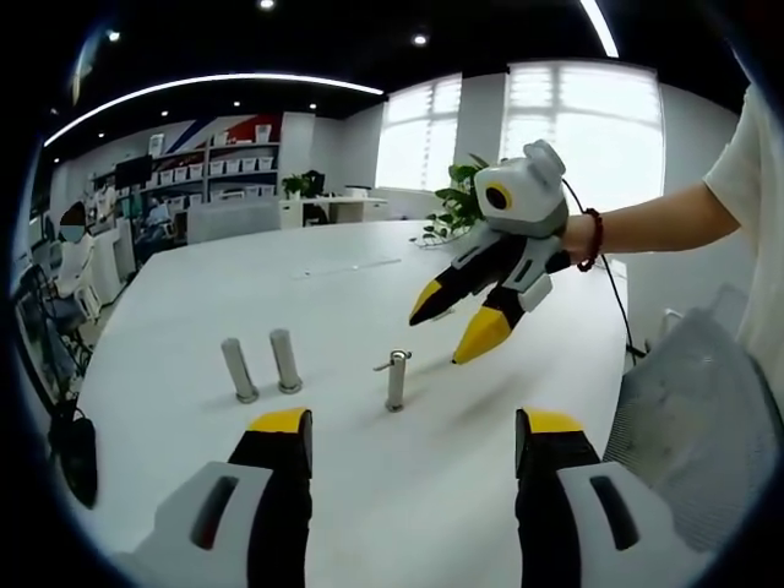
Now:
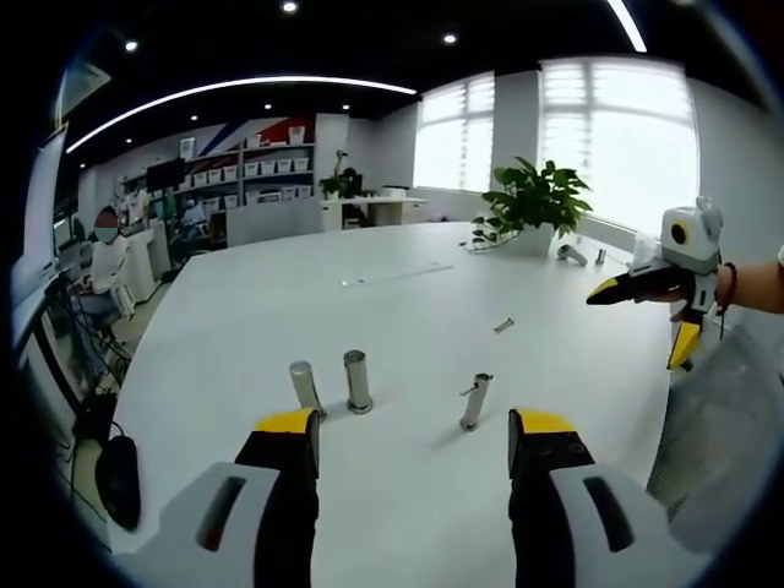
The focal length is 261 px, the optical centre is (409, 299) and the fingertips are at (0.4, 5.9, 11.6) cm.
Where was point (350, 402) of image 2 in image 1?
[281, 383]
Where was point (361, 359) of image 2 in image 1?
[286, 337]
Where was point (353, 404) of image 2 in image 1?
[283, 385]
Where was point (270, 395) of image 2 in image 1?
[216, 380]
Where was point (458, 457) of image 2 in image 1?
[387, 434]
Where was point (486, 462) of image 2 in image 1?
[416, 439]
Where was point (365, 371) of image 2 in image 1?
[290, 349]
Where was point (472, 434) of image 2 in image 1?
[398, 414]
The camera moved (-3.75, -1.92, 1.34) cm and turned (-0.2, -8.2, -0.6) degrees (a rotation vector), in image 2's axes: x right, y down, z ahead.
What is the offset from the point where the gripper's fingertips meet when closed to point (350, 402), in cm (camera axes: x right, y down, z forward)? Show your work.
In image 1: (281, 383)
Lens distortion: too large to triangulate
Depth by eye ≈ 24.0 cm
Right of the camera ≈ -5.9 cm
Down from the camera ≈ 10.2 cm
Offset = (right, down, depth) − fingertips = (-5.9, 10.2, 24.0) − (0.4, 5.9, 11.6) = (-6.3, 4.3, 12.4) cm
If I closed now, would that point be between the fingertips? no
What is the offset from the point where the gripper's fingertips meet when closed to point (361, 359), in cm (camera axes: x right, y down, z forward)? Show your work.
In image 1: (286, 337)
Lens distortion: too large to triangulate
Depth by eye ≈ 21.8 cm
Right of the camera ≈ -4.1 cm
Down from the camera ≈ 5.2 cm
Offset = (right, down, depth) − fingertips = (-4.1, 5.2, 21.8) − (0.4, 5.9, 11.6) = (-4.5, -0.7, 10.2) cm
If I closed now, would that point be between the fingertips? no
